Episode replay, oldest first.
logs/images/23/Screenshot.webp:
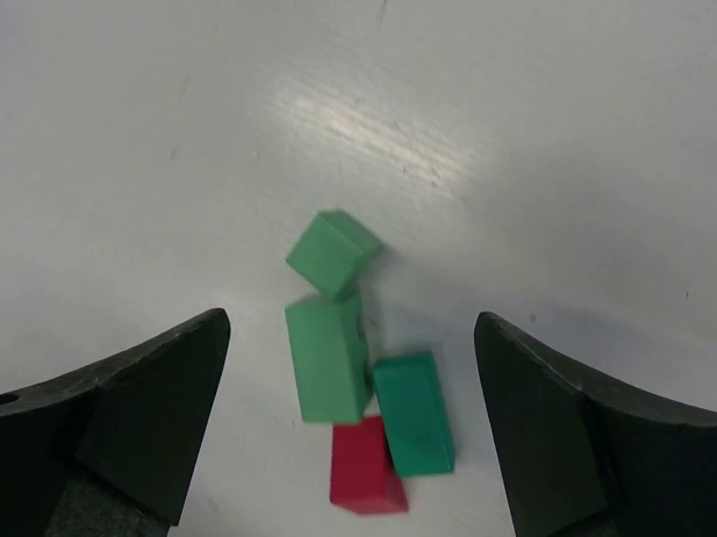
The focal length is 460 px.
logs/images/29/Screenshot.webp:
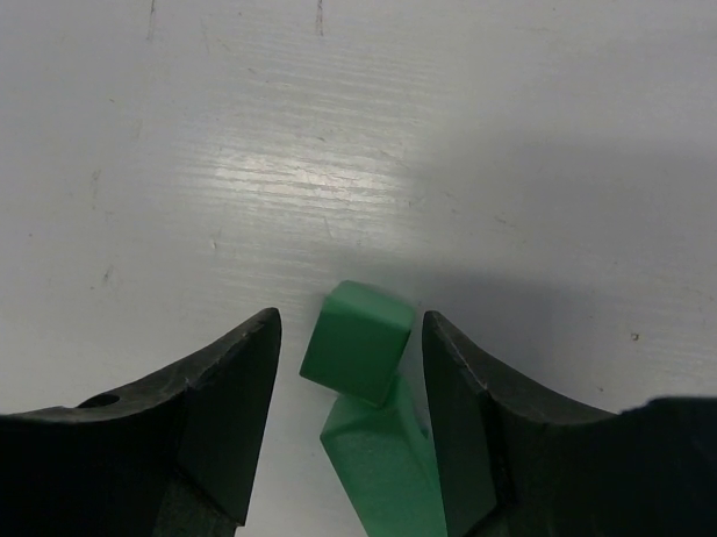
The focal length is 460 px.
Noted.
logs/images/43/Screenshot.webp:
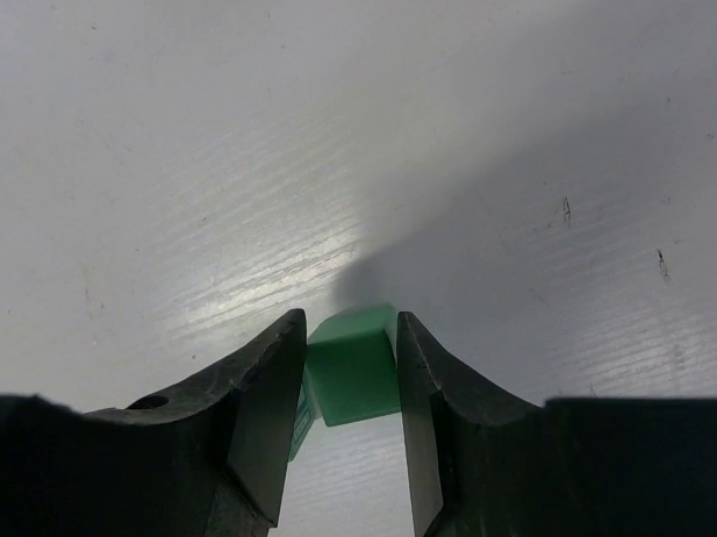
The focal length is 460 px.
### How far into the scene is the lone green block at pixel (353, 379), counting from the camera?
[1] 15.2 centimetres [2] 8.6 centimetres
[1]

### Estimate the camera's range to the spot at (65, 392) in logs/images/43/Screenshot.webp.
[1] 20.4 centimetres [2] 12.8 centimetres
[1]

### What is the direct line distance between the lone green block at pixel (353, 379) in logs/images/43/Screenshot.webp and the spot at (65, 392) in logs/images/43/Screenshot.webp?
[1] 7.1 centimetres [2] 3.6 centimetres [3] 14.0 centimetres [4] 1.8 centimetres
[3]

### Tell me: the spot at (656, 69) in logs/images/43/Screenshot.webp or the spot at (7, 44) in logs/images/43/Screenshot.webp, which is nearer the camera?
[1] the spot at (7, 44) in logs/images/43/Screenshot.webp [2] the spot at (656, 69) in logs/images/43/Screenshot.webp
[2]

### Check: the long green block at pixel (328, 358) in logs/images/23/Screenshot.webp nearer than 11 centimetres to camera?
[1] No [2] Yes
[1]

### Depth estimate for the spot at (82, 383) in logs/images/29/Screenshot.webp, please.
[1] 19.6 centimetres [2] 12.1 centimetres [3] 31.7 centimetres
[1]

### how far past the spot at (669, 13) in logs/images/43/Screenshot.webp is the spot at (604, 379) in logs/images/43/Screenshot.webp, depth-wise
2.3 centimetres

